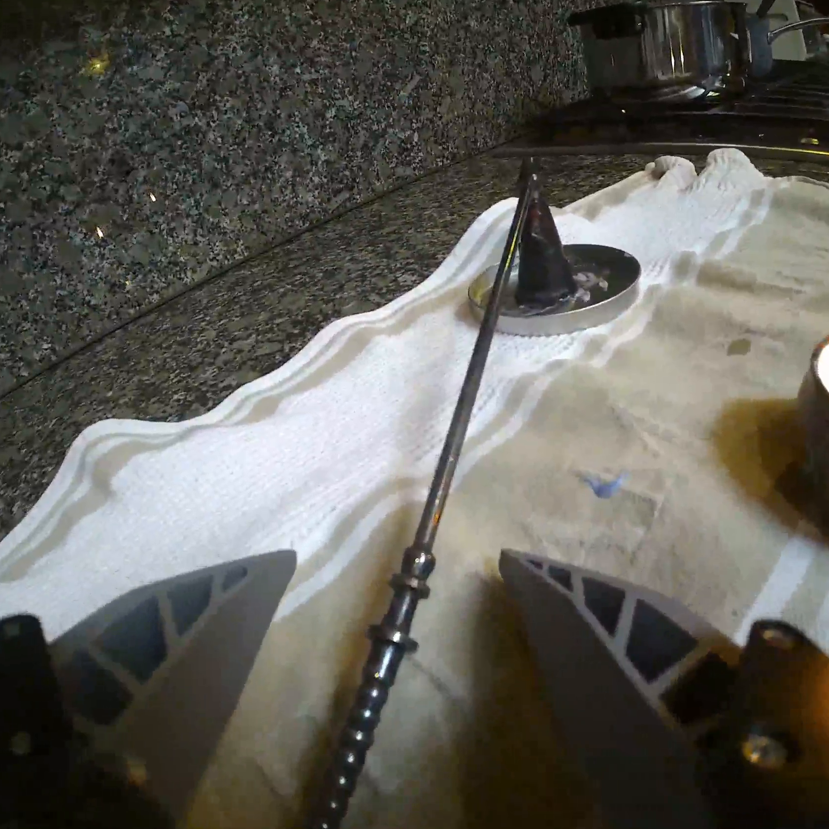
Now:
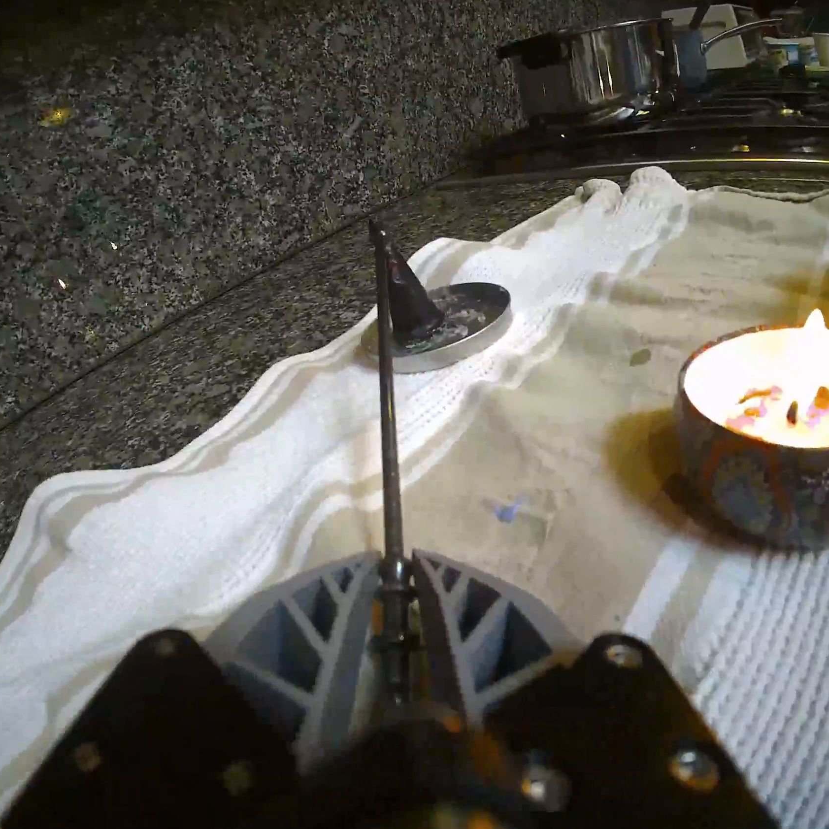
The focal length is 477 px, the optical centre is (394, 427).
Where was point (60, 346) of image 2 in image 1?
[100, 294]
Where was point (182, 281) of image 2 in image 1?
[227, 235]
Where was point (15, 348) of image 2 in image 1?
[53, 294]
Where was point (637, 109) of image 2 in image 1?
[708, 89]
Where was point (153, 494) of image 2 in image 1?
[200, 446]
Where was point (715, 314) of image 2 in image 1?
[809, 307]
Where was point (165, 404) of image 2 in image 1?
[212, 359]
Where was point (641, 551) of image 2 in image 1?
[759, 544]
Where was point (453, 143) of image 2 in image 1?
[511, 109]
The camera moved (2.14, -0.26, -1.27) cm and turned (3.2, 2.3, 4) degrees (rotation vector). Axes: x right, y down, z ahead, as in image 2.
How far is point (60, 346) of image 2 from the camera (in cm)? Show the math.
Match in image 1: (100, 294)
Lens distortion: too large to triangulate
Depth by eye ≈ 40.3 cm
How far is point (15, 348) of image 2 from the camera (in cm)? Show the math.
Match in image 1: (53, 294)
Lens distortion: too large to triangulate
Depth by eye ≈ 37.7 cm
